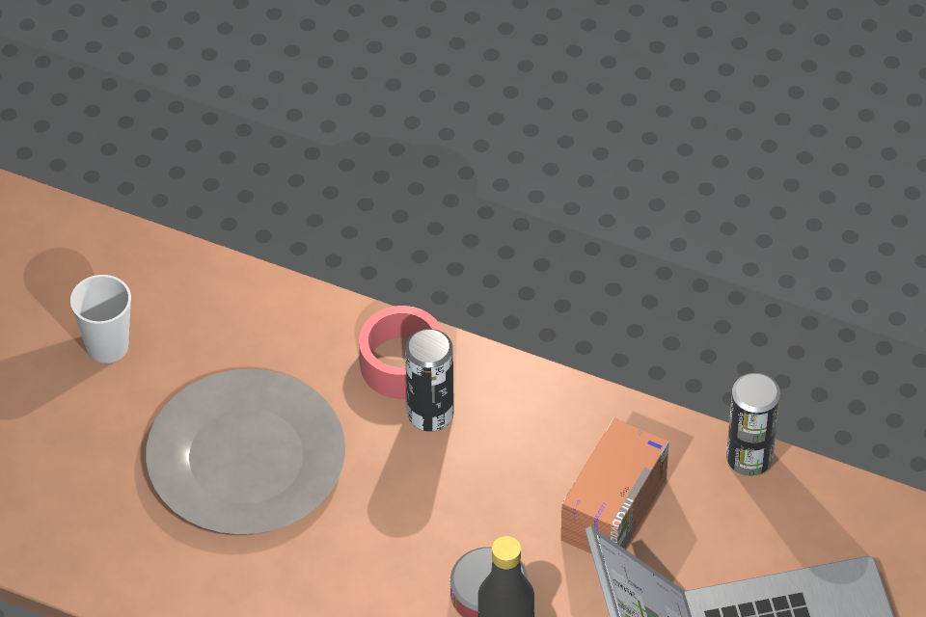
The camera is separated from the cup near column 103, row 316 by 4.26 m.
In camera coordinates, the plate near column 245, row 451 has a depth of 4.18 m.
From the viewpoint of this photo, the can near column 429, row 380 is 4.11 m away.
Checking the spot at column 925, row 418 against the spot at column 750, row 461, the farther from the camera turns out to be the spot at column 925, row 418.
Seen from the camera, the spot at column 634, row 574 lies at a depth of 3.95 m.
